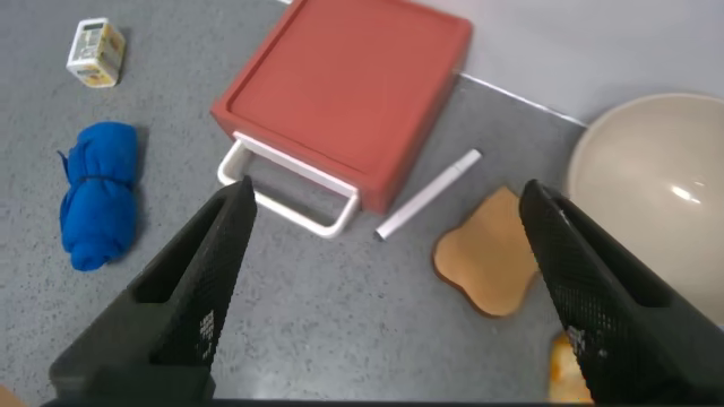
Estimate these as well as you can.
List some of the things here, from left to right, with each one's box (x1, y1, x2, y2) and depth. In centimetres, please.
blue cloth bundle: [60, 122, 137, 271], 37.0 cm
small white yellow box: [67, 18, 126, 88], 45.4 cm
red box: [212, 0, 472, 213], 36.9 cm
white marker: [376, 149, 482, 240], 39.5 cm
brown wooden piece: [433, 187, 537, 317], 35.3 cm
beige bowl: [566, 94, 724, 324], 36.2 cm

